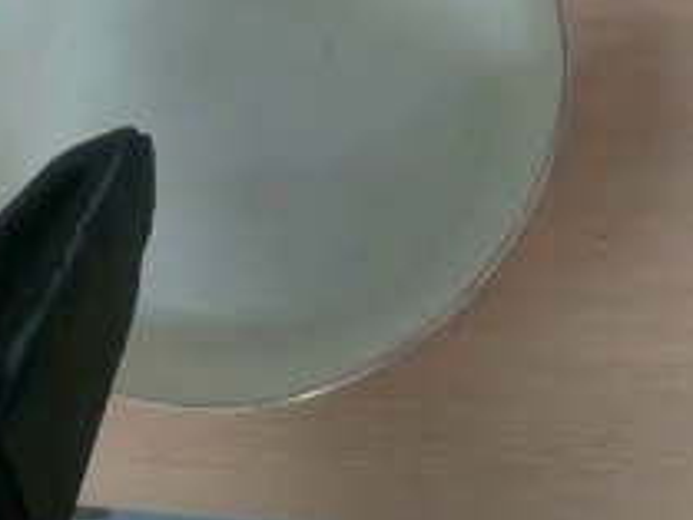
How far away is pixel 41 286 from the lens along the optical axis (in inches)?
3.95

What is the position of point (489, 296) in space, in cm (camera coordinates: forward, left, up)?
(22.4, -3.0, -0.7)

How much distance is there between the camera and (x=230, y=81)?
25.5 cm

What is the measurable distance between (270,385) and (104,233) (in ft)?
0.395

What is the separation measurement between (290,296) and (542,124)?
6.5 cm

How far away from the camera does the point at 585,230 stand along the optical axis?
0.222 meters

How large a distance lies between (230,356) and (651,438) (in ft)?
0.290

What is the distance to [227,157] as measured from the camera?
0.819 feet

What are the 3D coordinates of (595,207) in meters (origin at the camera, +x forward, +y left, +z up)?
(0.223, -0.052, 0.011)

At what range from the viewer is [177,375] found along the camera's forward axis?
23.6cm

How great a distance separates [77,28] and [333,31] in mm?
64

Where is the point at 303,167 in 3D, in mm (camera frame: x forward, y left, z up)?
(243, 9, 21)

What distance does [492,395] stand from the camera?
0.714 ft

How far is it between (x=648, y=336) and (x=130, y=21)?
0.144m

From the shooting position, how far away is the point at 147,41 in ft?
0.867

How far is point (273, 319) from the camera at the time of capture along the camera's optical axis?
0.235 metres

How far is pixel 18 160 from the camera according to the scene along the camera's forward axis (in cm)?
26.2

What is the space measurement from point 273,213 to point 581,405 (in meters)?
0.079
